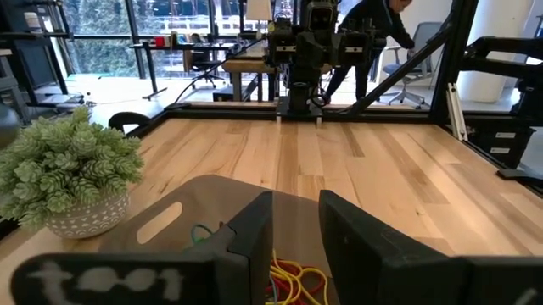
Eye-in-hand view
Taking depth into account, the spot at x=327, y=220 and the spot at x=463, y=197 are 41.7 cm apart.
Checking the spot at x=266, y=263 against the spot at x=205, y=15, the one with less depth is the spot at x=266, y=263.
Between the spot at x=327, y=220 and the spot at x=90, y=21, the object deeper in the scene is the spot at x=90, y=21.
